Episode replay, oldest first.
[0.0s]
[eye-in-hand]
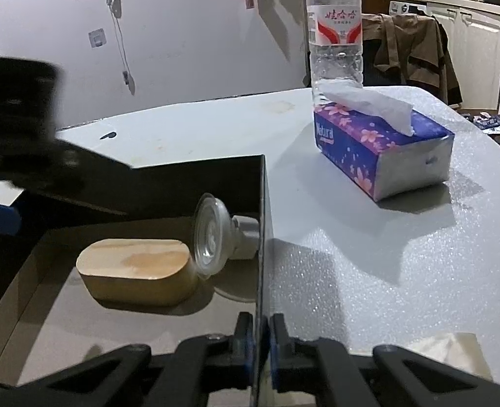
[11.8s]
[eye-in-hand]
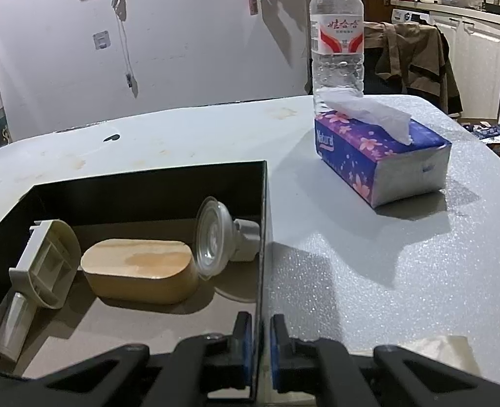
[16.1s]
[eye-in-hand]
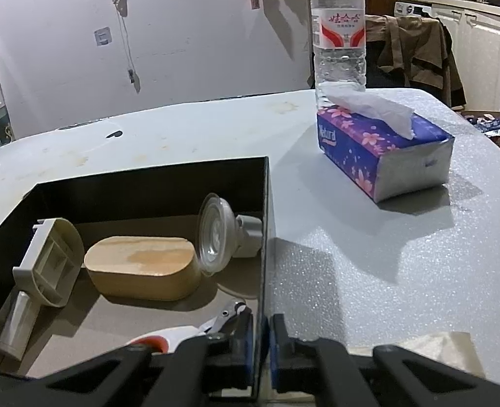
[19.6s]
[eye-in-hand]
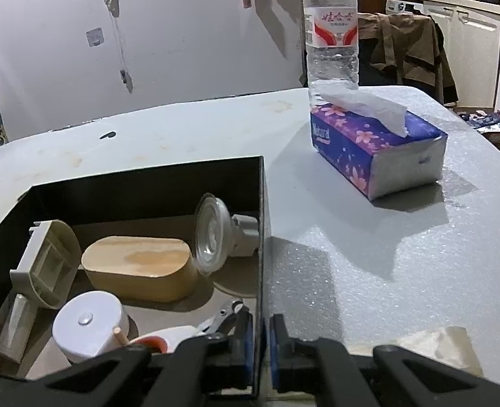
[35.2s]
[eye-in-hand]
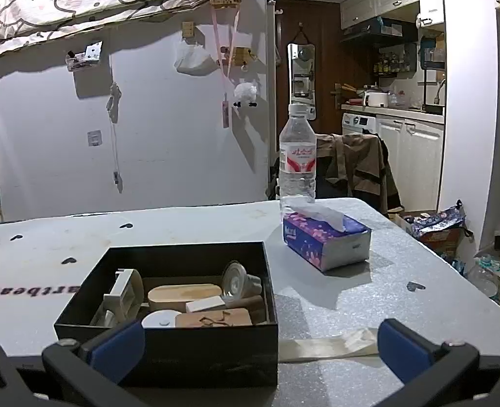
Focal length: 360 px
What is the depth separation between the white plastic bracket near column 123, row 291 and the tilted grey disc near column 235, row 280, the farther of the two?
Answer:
5.6cm
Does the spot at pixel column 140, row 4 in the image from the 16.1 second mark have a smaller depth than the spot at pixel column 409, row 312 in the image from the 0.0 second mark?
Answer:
No
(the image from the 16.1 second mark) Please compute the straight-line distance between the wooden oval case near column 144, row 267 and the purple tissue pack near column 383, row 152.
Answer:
19.7cm
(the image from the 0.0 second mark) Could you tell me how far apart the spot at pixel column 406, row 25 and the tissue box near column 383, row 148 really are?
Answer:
89.9cm
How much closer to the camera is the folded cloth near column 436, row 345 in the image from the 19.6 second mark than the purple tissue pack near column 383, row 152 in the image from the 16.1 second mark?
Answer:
10.4cm
